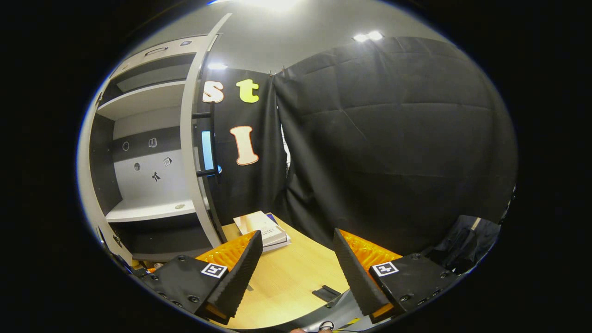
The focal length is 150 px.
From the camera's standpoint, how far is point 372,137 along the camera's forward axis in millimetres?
592

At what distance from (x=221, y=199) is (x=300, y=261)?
632 mm

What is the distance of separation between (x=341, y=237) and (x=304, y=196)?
36.67 inches

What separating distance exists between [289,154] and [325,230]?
694mm

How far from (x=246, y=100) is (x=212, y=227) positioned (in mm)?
1069

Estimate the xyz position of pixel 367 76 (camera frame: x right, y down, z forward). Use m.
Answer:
(0.342, -0.514, 0.514)

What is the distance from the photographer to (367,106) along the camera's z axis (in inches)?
22.35

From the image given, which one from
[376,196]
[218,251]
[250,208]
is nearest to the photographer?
[218,251]

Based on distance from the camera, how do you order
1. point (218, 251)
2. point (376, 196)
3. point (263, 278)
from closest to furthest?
point (218, 251) < point (263, 278) < point (376, 196)

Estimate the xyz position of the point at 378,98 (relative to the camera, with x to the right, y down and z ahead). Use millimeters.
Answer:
(364, -363, 519)

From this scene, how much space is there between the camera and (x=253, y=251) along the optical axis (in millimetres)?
110

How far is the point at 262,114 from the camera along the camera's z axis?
104.4 cm

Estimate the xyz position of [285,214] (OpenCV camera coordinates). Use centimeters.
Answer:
(-9.7, 41.6, 115.6)

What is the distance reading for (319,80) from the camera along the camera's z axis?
0.728m

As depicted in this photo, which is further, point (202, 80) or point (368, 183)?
point (368, 183)

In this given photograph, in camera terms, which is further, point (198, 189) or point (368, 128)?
point (368, 128)

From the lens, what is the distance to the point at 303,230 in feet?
3.492

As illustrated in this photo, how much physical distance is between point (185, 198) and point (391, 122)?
0.888 meters

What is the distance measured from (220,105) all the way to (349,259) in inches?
43.24

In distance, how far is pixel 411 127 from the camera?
44.5 cm

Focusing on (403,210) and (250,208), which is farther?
(250,208)

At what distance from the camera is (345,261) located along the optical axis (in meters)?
0.096

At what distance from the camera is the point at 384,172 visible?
583mm
